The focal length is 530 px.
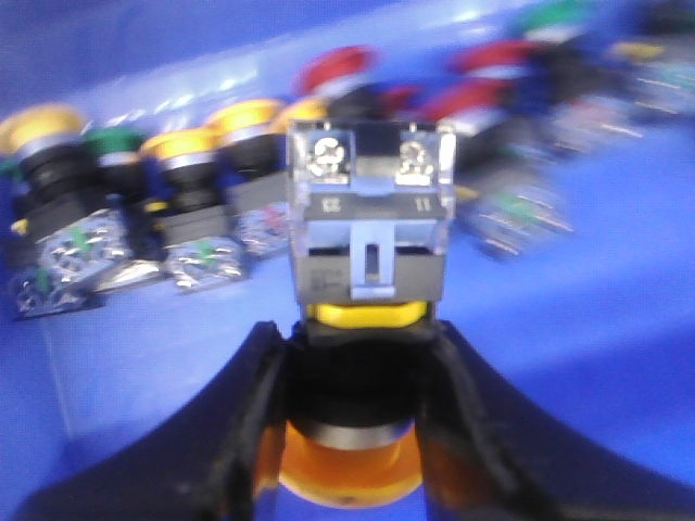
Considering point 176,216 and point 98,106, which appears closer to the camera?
point 176,216

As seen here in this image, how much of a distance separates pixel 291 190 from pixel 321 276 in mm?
17

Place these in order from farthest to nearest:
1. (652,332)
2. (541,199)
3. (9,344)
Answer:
(652,332)
(9,344)
(541,199)

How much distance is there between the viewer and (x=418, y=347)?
107 millimetres

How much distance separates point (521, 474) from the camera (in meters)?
0.064

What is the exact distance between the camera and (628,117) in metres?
0.257

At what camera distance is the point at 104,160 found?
255 millimetres

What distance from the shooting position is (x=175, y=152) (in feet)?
0.843

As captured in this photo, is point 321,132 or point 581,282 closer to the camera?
point 321,132

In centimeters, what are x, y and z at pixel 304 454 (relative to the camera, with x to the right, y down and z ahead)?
(-1.0, 4.8, 11.8)

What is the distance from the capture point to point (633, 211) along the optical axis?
280 mm

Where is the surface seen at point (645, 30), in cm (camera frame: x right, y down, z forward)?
(14.5, -10.0, 26.2)

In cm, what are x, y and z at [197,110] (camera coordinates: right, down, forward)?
(-8.3, -6.9, 29.2)

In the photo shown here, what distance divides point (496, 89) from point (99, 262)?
7.39 inches

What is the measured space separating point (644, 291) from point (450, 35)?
0.557ft

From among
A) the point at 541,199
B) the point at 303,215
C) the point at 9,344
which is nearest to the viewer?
the point at 303,215

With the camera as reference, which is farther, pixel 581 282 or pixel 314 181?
pixel 581 282

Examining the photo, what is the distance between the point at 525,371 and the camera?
27.7cm

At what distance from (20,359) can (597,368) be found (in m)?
0.286

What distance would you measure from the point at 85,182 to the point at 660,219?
28.1cm

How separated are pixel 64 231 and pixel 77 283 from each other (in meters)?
0.023

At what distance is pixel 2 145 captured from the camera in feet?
0.766

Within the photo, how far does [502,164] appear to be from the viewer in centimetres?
23.1
